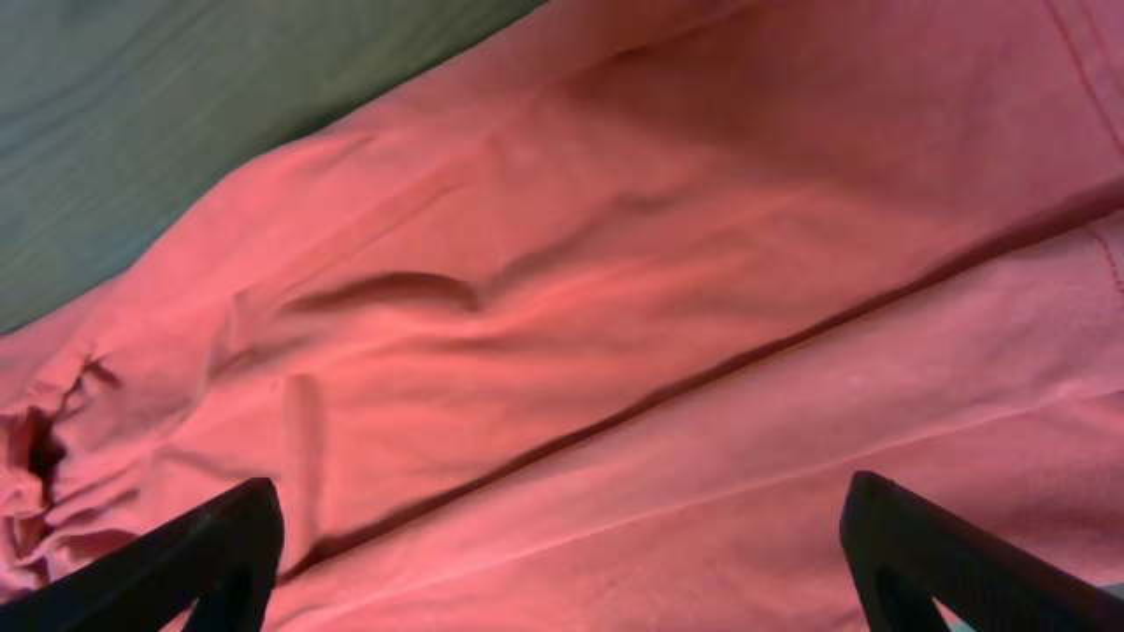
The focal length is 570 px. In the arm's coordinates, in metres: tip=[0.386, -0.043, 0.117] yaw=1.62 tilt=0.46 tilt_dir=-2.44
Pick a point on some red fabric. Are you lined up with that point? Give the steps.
Red fabric: at (615, 316)
Where the gripper would land: (653, 383)
Gap right in the picture ≈ -0.016 m
Gap up in the picture ≈ 0.025 m
Picture right, in the arm's axes = (cos(yaw), sin(yaw)) = (cos(1.62), sin(1.62)) = (-0.049, 0.999)
Picture up, in the arm's axes = (-sin(yaw), cos(yaw)) = (-0.999, -0.049)
Move = gap right · picture right + gap up · picture up = -0.016 · (-0.049, 0.999) + 0.025 · (-0.999, -0.049) = (-0.024, -0.017) m
Target = tip + move = (0.386, -0.043) + (-0.024, -0.017) = (0.362, -0.060) m
Length of the move = √((-0.024)² + (-0.017)²) = 0.029 m
Lined up (within 0.02 m)? 0.029 ≥ 0.02, so no
